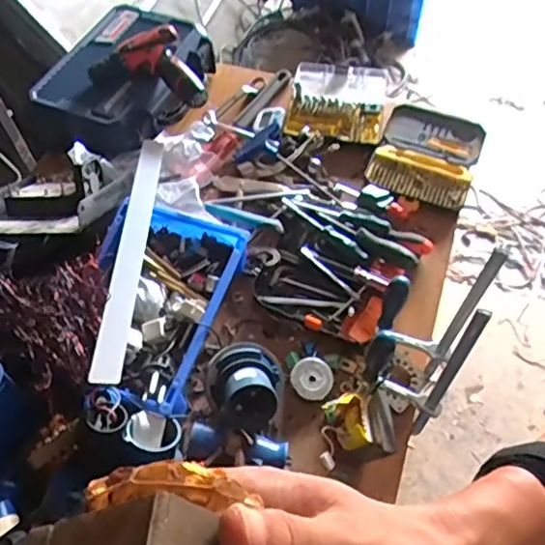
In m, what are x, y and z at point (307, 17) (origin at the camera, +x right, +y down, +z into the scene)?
(0.164, -1.186, 2.668)

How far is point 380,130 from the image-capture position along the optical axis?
1.145 metres

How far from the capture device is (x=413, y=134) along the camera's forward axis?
3.773ft

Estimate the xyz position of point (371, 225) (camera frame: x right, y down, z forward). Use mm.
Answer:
(173, -82, 1000)

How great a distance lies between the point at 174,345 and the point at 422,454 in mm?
971

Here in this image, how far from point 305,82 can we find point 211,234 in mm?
504

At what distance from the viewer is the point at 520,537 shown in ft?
0.812

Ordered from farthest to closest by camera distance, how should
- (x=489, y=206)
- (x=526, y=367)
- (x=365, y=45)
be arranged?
(x=365, y=45)
(x=489, y=206)
(x=526, y=367)

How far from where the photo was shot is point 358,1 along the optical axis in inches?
98.43

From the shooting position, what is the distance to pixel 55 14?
1799mm

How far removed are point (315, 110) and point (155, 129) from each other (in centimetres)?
32.6

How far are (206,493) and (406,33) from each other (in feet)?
9.098

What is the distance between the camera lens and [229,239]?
0.925 m

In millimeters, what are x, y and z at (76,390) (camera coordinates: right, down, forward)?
(-262, 158, 766)

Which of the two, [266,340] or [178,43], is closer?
[266,340]

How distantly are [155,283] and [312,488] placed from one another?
685mm

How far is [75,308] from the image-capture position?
0.809 metres

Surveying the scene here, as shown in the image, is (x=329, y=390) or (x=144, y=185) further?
(x=144, y=185)

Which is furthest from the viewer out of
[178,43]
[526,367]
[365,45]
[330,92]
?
[365,45]

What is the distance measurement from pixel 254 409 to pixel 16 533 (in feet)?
1.040

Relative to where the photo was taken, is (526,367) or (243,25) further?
(243,25)

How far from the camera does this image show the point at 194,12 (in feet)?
7.576

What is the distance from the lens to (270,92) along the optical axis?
1215 millimetres
